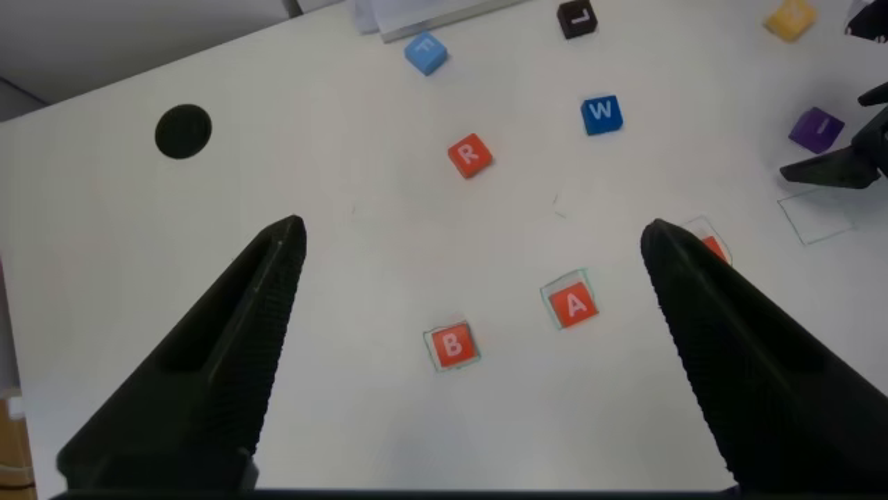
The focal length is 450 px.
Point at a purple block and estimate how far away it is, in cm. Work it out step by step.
Position in the image: (819, 127)
Edge pixels: (800, 120), (834, 141)
Size in pixels = √((834 − 800)² + (141 − 120)²) = 40 px
Physical size ≈ 3.4 cm
Depth = focal length × physical size ÷ size in pixels = 450 × 3.4 ÷ 40 = 38.2 cm
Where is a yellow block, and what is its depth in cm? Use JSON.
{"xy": [797, 21], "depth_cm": 41.6}
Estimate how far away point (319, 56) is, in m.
0.453
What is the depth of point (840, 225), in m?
0.392
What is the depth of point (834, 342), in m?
0.372
